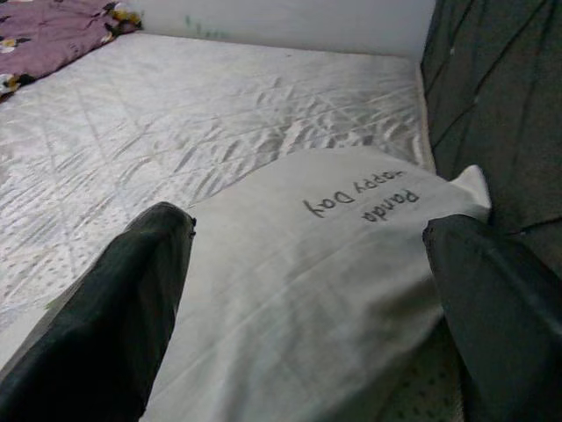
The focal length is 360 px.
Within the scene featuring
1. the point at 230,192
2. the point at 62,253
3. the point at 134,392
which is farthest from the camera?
the point at 62,253

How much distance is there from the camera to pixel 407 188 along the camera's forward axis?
1.366 ft

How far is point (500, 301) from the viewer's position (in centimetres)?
7.0

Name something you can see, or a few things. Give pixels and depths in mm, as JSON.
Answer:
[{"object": "pillow", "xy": [307, 290], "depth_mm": 303}]

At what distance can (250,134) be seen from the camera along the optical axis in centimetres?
79.4

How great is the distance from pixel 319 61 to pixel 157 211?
3.681 feet

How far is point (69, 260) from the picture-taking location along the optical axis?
0.531 metres

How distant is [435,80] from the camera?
0.804 metres

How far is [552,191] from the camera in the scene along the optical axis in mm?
288

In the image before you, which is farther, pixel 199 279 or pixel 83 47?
pixel 83 47

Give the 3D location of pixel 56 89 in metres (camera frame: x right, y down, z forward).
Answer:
(-0.612, -0.329, 0.985)

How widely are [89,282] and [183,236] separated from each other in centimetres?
3.0

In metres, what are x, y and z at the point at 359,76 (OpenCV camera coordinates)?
(0.227, -0.371, 1.004)

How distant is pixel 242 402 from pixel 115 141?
68.9 cm

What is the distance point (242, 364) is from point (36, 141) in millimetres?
772

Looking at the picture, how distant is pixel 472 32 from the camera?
583 millimetres

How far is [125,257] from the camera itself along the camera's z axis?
0.221 feet

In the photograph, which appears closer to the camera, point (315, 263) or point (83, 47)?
point (315, 263)
